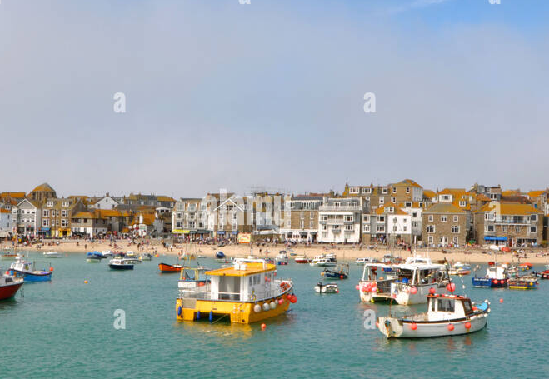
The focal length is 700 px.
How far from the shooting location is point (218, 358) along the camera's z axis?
34.8m

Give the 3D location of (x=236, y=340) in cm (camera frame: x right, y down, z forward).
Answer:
(-225, 882, 4013)

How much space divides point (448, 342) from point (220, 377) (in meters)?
16.3

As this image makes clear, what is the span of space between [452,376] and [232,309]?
1727 centimetres

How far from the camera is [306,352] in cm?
3691

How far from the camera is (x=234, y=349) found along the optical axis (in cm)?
3725

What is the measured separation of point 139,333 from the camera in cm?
4213

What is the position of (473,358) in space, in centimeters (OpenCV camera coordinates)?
(1034, 882, 3616)

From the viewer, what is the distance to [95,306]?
56.7 metres

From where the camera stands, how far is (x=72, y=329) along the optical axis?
4393cm

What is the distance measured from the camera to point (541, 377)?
31.8m

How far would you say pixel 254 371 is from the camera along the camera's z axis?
31.6 meters

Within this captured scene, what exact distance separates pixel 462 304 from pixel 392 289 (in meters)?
14.1

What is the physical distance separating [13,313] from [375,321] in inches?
1045

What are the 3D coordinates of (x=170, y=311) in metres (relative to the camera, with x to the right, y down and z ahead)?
(-8.07, 9.42, 53.15)

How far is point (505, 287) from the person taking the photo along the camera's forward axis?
7853cm

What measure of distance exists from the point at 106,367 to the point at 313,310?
26.1m
